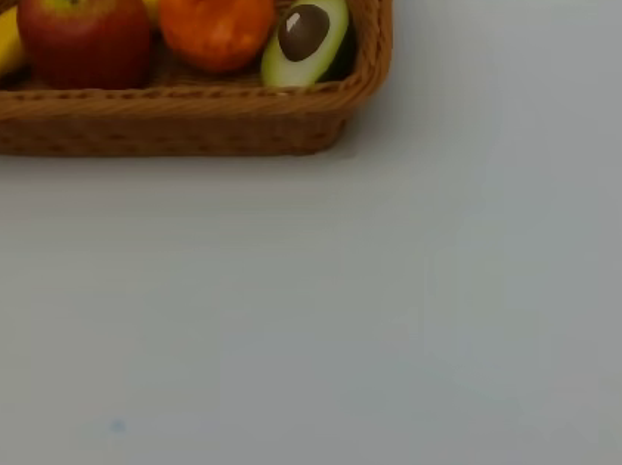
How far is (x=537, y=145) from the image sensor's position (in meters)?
0.541

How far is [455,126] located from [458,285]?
128 millimetres

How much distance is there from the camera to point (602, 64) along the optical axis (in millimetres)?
587

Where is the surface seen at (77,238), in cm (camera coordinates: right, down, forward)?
(-13.5, 0.3, 51.8)

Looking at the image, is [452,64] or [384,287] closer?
[384,287]

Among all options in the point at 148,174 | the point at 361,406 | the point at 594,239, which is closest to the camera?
the point at 361,406

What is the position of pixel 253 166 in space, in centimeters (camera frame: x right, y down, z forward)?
(-3.6, -4.1, 54.9)

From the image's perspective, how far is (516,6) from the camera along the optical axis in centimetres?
64.0

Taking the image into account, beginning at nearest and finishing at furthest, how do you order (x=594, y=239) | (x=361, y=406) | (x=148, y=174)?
1. (x=361, y=406)
2. (x=594, y=239)
3. (x=148, y=174)

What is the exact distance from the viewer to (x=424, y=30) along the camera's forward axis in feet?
2.065

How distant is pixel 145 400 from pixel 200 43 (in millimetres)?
233

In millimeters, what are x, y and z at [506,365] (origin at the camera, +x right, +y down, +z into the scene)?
(96, 65, 437)

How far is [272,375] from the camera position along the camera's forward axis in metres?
0.444

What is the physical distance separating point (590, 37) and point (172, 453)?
0.395 meters

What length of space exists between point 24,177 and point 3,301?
99 mm

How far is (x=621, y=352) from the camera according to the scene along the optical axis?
437mm

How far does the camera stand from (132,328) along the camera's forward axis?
18.53 inches

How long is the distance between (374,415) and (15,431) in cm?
17.4

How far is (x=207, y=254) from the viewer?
1.647 ft

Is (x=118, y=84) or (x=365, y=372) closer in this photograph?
(x=365, y=372)

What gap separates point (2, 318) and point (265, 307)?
0.467 ft

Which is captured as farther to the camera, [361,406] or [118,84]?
[118,84]

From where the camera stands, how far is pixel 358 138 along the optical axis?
0.558 meters
